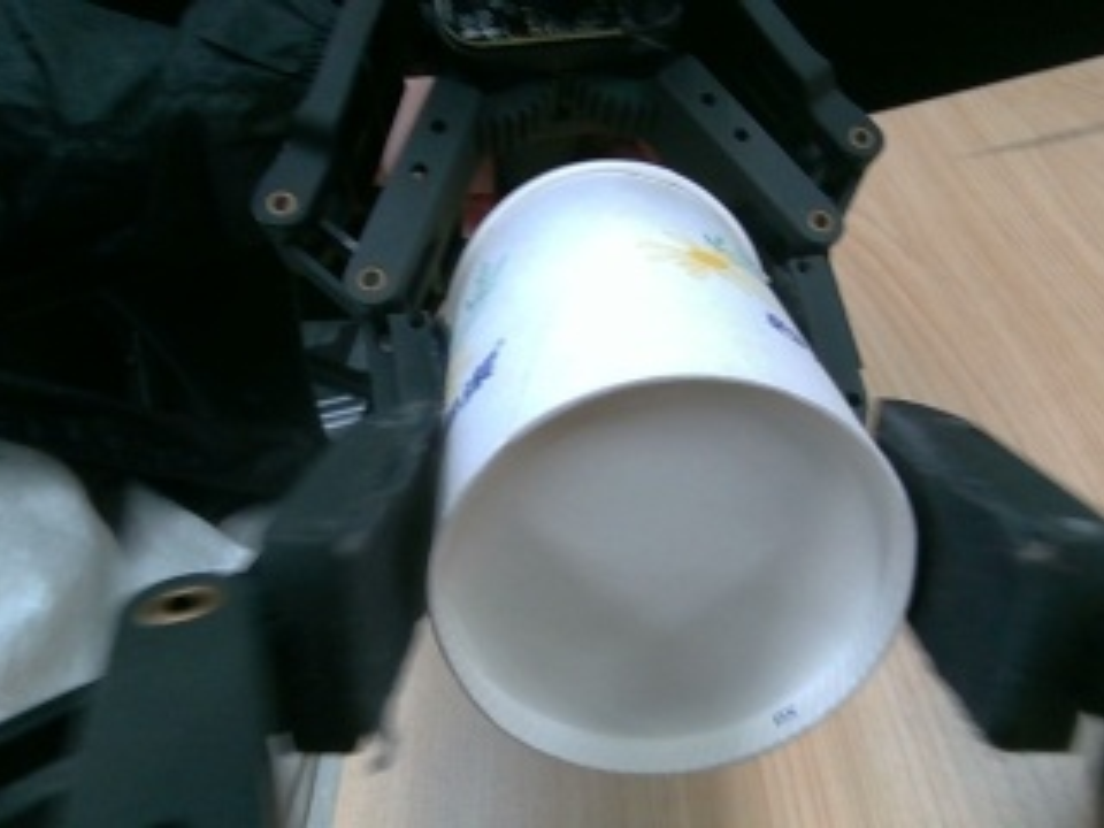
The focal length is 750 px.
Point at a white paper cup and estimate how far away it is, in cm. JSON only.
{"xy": [671, 557], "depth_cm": 7.9}
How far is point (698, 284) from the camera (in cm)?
8.6
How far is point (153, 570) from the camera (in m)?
0.29
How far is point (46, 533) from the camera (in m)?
0.25
